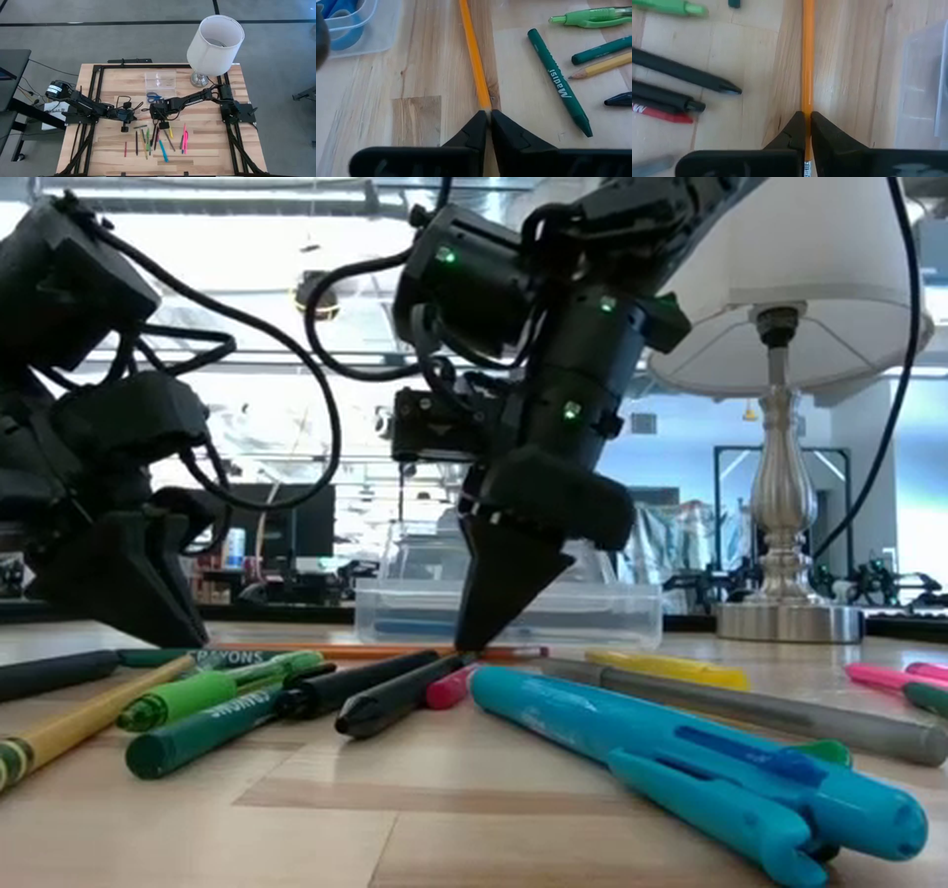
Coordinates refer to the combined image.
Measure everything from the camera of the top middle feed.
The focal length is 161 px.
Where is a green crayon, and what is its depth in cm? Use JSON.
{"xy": [557, 81], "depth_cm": 11.1}
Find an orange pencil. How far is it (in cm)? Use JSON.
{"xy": [474, 54], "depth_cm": 13.0}
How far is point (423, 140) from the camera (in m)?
0.108
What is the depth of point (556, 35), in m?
0.130
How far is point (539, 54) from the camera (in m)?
0.122
